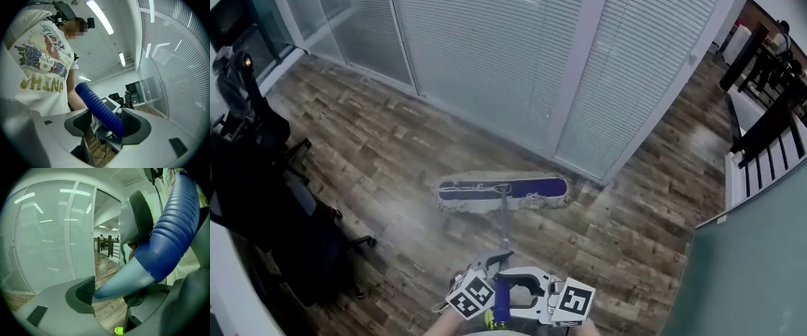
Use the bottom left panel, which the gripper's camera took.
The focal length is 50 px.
Seen from the camera, the point at column 98, row 233 lies at a depth of 453.1 cm.
The camera sees the point at column 100, row 215 at a depth of 305.8 cm.
In terms of distance to the camera, between the point at column 93, row 258 and the point at column 78, row 236 the larger belongs to the point at column 93, row 258.
